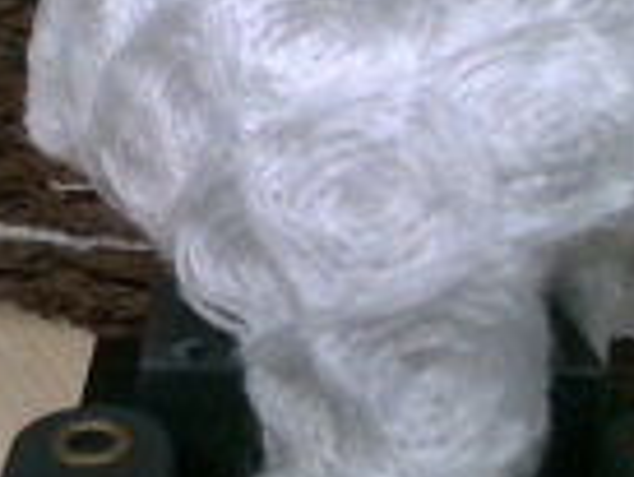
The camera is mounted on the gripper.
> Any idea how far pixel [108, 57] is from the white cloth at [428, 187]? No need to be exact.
1 inch
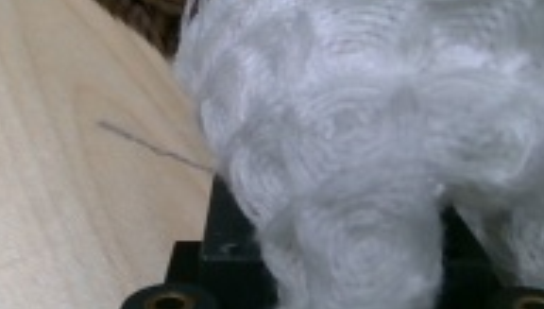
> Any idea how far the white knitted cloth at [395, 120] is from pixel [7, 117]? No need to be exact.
4 inches
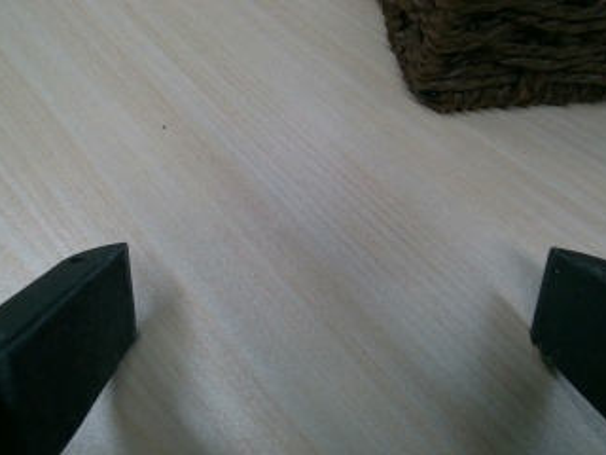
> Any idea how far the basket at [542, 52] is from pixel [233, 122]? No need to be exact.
3 inches
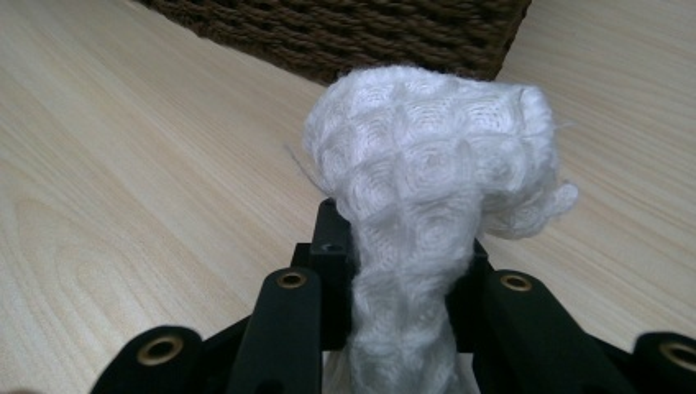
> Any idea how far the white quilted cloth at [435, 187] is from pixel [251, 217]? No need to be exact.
5 inches
